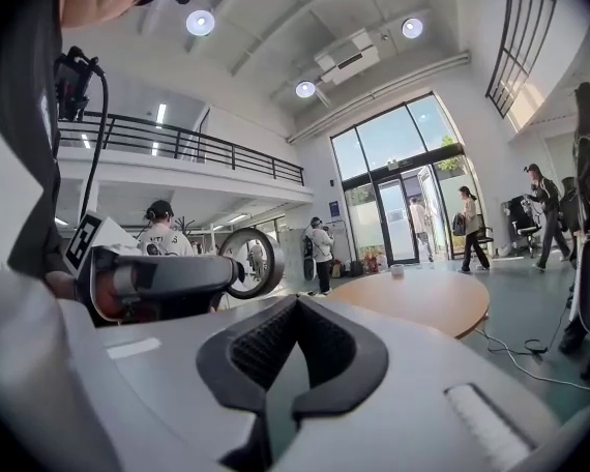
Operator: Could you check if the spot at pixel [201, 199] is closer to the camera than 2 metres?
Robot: No.
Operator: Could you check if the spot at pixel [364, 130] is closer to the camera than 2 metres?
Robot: No.
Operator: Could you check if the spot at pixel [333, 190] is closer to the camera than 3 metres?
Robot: No.
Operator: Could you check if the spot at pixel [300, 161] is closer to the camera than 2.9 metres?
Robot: No.
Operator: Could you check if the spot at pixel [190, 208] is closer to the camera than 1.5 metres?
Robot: No.
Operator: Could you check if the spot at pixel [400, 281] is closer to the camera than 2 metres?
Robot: Yes.
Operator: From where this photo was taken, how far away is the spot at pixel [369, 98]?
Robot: I'd say 3.04 metres.
